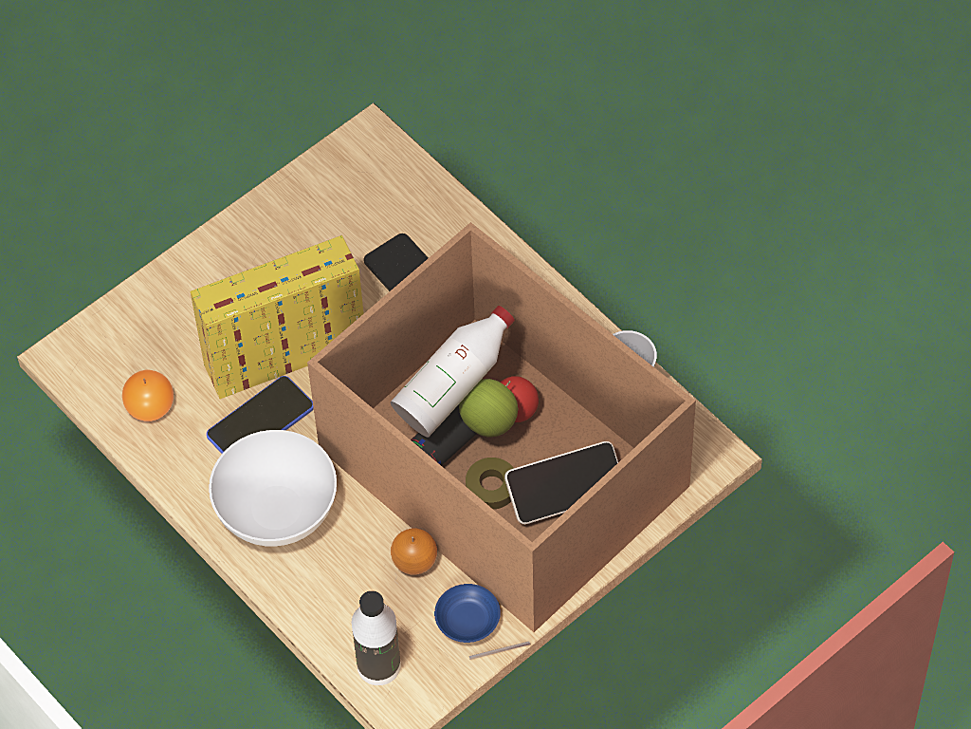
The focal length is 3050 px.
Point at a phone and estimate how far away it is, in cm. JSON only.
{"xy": [263, 413], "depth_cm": 411.9}
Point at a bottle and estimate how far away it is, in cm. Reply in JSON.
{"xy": [375, 640], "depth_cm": 380.2}
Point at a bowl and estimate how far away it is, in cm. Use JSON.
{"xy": [273, 487], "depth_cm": 406.2}
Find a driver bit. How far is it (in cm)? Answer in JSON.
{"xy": [499, 650], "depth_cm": 392.6}
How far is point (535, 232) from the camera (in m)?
5.09
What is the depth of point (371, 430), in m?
3.90
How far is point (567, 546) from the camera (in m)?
3.84
